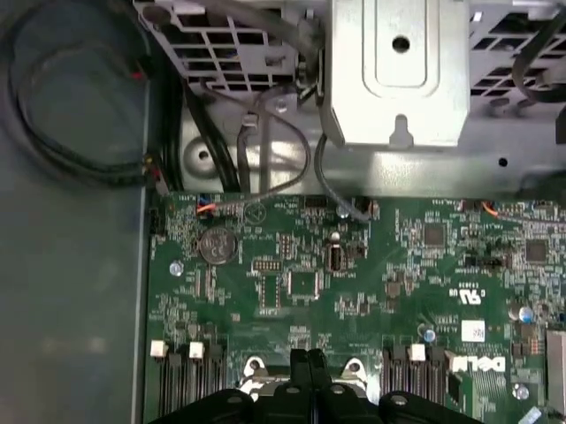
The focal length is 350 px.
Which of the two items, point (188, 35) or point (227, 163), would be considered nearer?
point (188, 35)

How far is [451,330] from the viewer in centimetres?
19.6

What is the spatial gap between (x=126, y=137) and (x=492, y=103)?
0.21m

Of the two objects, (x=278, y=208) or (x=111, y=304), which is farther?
(x=278, y=208)

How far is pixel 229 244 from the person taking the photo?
0.637ft

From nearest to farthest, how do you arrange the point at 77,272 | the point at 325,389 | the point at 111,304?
the point at 325,389 < the point at 77,272 < the point at 111,304

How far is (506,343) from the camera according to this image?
0.20 meters

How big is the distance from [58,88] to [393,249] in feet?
0.57

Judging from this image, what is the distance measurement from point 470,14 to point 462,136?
0.323 feet

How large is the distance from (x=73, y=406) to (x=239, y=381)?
0.08 meters

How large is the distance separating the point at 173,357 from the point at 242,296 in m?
0.05

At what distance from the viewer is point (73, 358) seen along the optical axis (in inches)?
5.38

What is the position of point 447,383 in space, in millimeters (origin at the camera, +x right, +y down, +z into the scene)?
(89, 90, 186)

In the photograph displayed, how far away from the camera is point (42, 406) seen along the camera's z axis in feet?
0.39

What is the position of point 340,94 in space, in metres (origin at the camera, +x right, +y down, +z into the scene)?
(0.020, -0.042, 0.120)

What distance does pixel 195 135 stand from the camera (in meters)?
0.22

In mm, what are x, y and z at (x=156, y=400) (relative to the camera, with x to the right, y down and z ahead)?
(-70, 103, 194)

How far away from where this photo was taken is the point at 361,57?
12.0 cm

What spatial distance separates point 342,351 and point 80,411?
0.13 m

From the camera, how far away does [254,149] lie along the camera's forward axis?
0.716 feet

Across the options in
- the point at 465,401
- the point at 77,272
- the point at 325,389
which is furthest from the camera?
the point at 465,401

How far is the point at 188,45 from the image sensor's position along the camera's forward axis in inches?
6.27

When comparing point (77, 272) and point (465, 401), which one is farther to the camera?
point (465, 401)
